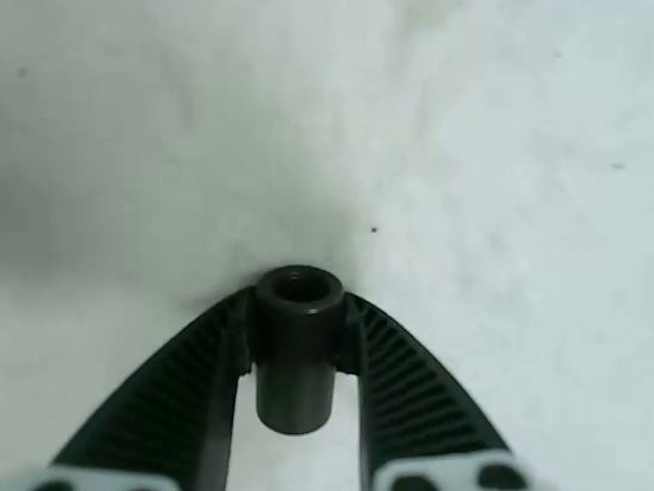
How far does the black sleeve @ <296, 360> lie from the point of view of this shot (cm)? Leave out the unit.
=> 12.1
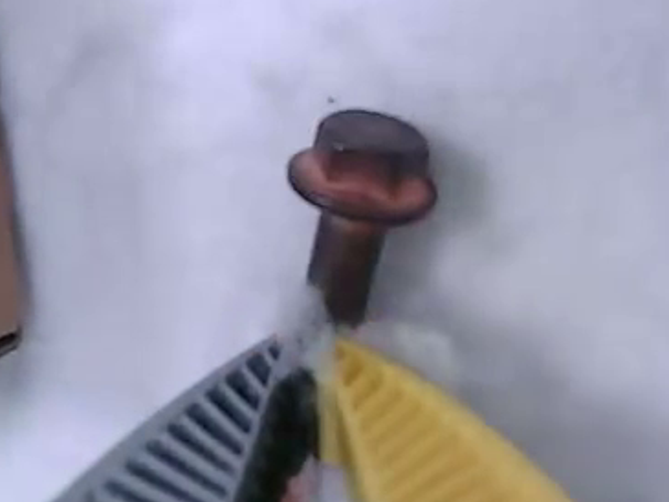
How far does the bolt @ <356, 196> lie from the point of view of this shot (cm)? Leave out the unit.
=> 11.0
